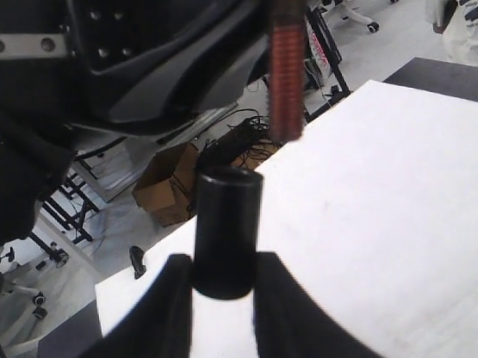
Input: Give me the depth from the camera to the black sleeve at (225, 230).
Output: About 10 cm.
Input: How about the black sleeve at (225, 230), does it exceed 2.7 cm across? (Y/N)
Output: N.
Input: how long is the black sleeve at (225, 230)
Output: 3 cm or so.
